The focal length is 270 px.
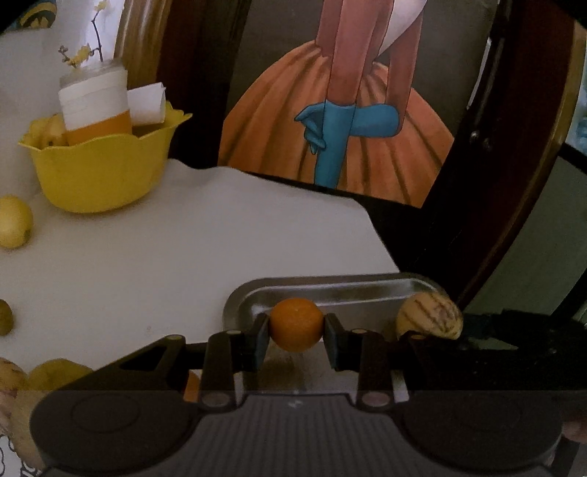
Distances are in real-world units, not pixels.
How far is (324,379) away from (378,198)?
639 millimetres

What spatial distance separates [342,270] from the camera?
0.925 feet

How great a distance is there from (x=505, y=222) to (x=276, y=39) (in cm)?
71.8

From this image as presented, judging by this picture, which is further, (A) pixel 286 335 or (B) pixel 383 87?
(B) pixel 383 87

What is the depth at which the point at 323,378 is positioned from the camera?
17.4cm

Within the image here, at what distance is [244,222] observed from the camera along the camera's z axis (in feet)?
0.997

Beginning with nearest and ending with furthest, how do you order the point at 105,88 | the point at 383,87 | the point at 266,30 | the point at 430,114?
the point at 105,88 < the point at 266,30 < the point at 383,87 < the point at 430,114

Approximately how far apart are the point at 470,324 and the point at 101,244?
0.341 metres

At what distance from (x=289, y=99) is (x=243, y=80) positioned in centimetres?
11.3

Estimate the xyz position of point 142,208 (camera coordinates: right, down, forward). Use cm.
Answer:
(-17.7, -5.2, 27.5)

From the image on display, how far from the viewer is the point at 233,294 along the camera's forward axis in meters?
0.203

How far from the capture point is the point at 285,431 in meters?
0.047

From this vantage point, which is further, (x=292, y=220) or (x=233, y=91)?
(x=233, y=91)

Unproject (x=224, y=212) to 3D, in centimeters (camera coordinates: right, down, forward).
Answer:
(-8.4, -4.8, 30.9)

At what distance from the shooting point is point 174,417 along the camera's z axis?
48 mm

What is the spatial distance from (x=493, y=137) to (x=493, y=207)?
0.207 meters

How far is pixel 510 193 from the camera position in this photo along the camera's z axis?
21.52 inches

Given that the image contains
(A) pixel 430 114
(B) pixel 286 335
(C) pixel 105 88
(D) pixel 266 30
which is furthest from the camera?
(A) pixel 430 114

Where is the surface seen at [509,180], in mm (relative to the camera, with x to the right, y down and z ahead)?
(575, -197, 545)

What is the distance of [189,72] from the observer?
447mm

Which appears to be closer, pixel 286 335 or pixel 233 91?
pixel 286 335

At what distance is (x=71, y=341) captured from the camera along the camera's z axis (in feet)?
0.450

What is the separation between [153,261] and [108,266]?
4.4 centimetres
